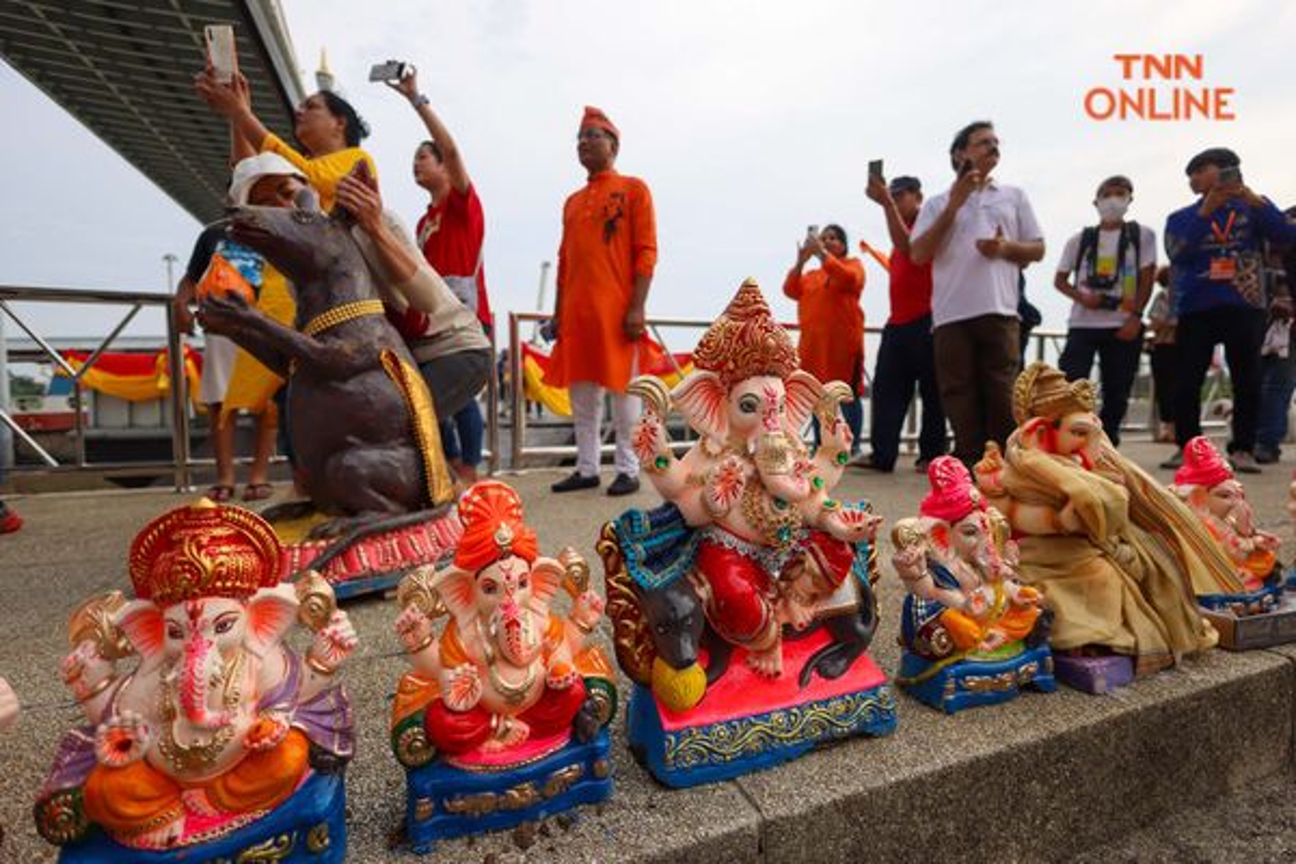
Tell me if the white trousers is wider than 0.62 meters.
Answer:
No.
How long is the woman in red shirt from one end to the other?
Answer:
1.90 meters.
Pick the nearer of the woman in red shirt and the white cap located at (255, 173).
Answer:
The white cap.
